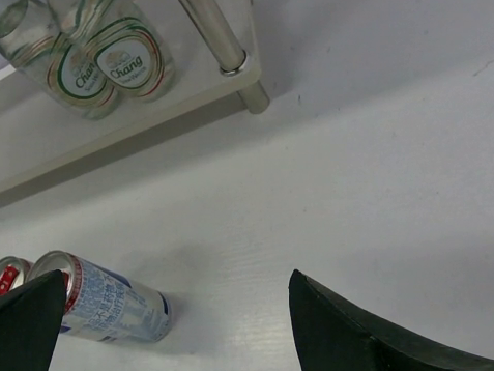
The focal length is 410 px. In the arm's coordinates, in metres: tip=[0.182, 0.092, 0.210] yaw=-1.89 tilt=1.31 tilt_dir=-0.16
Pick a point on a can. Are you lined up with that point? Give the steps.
Can: pixel (111, 308)
Going straight down, the gripper lands at: (319, 347)
Error right in the picture ≈ -0.134 m
Error up in the picture ≈ 0.027 m
Picture right, in the arm's axes = (cos(yaw), sin(yaw)) = (cos(-1.89), sin(-1.89)) = (-0.314, -0.949)
Picture up, in the arm's axes = (-sin(yaw), cos(yaw)) = (0.949, -0.314)
Move = error right × picture right + error up × picture up = -0.134 × (-0.314, -0.949) + 0.027 × (0.949, -0.314) = (0.068, 0.119) m
Target = tip + move = (0.182, 0.092) + (0.068, 0.119) = (0.250, 0.211) m
Length of the move = √(0.068² + 0.119²) = 0.137 m
Lined up (within 0.02 m)? 0.137 ≥ 0.02, so no
